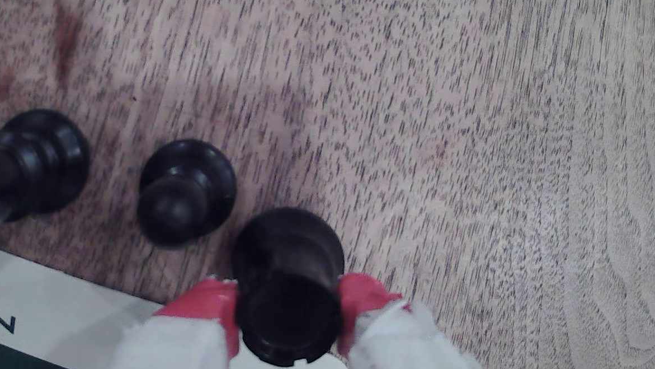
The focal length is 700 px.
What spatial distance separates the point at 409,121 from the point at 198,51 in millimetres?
43

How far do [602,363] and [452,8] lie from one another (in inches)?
3.52

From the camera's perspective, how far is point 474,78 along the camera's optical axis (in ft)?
0.437

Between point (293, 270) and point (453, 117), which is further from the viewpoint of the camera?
point (453, 117)

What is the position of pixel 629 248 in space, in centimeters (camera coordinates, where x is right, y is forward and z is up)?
(6.9, 14.2, -1.5)

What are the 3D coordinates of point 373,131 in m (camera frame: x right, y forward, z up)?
(0.009, 0.133, 0.010)

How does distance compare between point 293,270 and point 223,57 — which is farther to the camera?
point 223,57

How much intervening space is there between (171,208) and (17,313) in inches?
2.23

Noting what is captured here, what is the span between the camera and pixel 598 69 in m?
0.135

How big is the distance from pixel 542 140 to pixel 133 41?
0.085 meters

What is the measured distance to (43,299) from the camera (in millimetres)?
133

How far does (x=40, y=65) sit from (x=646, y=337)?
151 millimetres

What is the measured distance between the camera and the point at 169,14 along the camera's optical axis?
0.127 metres

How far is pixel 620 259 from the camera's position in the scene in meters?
0.142

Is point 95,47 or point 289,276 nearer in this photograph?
point 289,276

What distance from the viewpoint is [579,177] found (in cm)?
13.8

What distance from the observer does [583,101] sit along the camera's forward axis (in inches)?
5.34

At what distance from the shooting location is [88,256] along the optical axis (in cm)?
13.4

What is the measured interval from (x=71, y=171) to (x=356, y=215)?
56 millimetres

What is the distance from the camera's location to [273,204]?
0.440ft

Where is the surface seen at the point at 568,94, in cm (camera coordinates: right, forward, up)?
(5.1, 13.5, 1.8)
